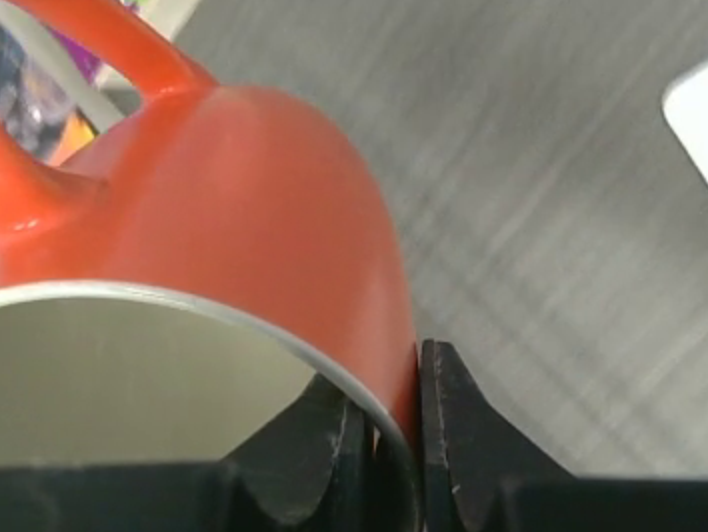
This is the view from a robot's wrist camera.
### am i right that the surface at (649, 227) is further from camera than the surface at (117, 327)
yes

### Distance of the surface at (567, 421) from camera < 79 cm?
yes

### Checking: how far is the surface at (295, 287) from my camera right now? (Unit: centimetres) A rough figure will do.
11 cm

